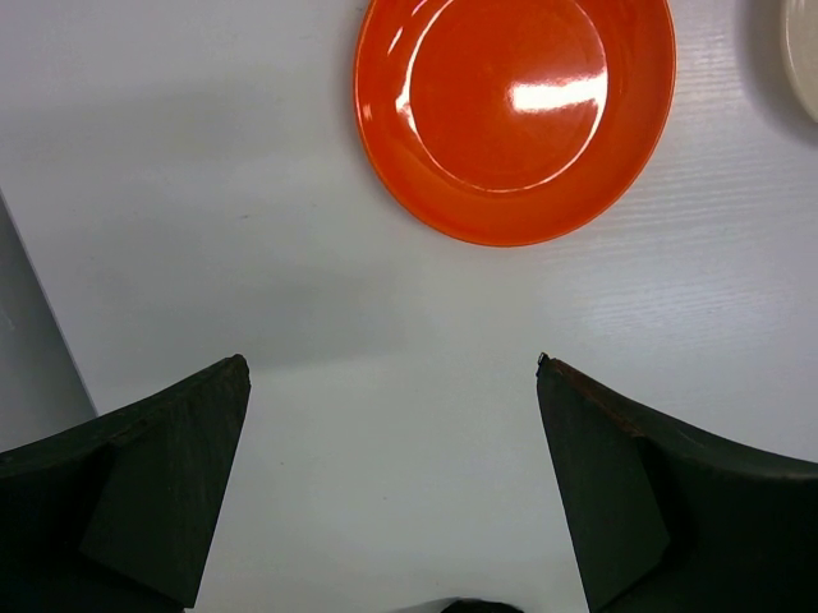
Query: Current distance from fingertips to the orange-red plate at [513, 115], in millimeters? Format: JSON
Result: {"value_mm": 163}
